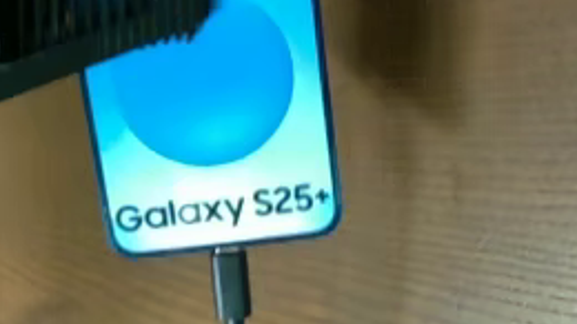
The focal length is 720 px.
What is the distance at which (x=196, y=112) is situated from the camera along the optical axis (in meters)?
0.217

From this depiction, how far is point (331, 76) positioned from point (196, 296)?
0.467 feet

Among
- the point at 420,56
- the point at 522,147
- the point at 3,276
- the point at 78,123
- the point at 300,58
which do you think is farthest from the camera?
the point at 3,276

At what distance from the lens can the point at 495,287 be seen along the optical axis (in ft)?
0.855

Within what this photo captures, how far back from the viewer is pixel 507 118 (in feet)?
0.822

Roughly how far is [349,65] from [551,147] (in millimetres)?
86

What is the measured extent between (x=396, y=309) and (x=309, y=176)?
93 mm

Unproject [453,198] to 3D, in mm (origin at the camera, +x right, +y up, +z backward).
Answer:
(59, -13, -267)

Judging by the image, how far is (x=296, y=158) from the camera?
22.1 centimetres

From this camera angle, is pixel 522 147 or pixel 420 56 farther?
pixel 420 56

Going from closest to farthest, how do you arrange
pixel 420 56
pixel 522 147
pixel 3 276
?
1. pixel 522 147
2. pixel 420 56
3. pixel 3 276

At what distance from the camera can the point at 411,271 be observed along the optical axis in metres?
0.283

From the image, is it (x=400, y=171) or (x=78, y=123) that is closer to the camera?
(x=400, y=171)

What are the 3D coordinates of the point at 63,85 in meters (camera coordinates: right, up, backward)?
(-0.141, 0.048, -0.438)

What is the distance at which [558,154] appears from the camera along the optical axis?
241 millimetres

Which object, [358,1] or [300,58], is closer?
[300,58]

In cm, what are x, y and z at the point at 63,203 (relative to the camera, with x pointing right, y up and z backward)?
(-14.4, -2.6, -45.2)

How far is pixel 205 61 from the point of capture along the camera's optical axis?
213 millimetres

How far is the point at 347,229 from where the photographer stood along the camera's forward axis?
30.2cm

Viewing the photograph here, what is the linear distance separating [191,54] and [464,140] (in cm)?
10.7

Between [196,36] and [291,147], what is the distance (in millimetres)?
44

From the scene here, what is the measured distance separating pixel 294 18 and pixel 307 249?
0.441 ft

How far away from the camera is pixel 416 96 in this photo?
273 mm
